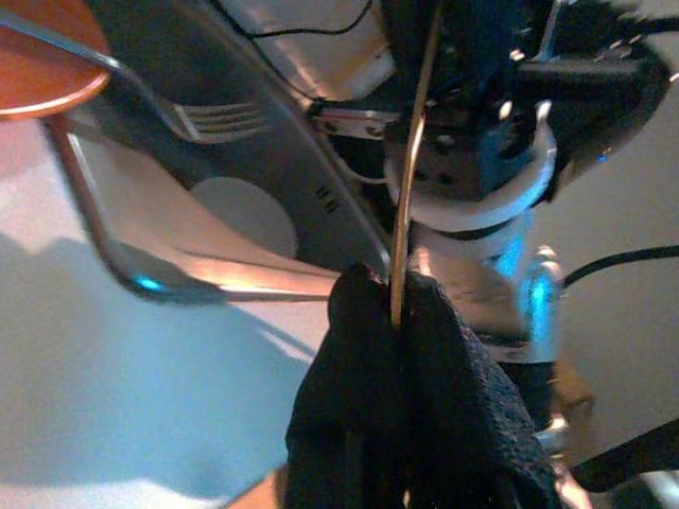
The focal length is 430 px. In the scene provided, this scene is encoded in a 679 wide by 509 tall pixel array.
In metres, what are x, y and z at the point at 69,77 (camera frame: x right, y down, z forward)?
(-0.105, -0.068, 0.162)

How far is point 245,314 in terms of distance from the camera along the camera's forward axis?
201 mm

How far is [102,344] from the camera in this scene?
0.412ft

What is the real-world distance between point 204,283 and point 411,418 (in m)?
0.134

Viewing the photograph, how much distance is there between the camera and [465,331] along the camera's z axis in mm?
74

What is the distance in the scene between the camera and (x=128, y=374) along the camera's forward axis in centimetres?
12.8

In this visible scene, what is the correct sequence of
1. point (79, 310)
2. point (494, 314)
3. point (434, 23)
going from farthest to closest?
1. point (494, 314)
2. point (79, 310)
3. point (434, 23)

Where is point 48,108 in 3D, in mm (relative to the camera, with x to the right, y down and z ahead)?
(-102, -51, 146)

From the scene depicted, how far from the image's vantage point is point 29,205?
129 mm

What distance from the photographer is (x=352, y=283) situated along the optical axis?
0.285ft

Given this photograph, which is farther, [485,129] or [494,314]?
[494,314]

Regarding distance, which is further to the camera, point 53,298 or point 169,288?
point 169,288

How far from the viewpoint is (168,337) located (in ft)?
0.490

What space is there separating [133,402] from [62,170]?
3.36 inches

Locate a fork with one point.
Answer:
(212, 116)

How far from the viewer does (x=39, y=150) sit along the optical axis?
0.145 meters

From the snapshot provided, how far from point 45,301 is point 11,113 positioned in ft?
0.207
